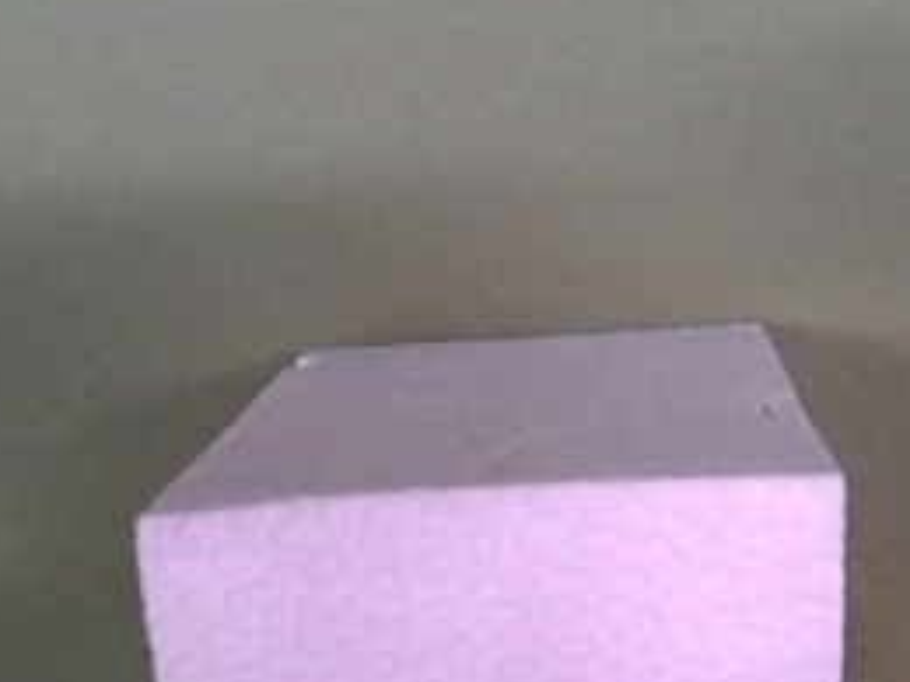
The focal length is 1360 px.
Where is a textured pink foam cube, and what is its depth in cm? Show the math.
Location: (463, 578)
Edges: (148, 611), (840, 563)
Size in pixels = √((840 - 148)² + (611 - 563)²) = 694 px
True size ≈ 5.8 cm
Distance = focal length · true size / size in pixels = 1360 · 5.8 / 694 = 11.4 cm
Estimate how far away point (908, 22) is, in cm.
17.3
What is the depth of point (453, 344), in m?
0.179
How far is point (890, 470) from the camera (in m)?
0.184
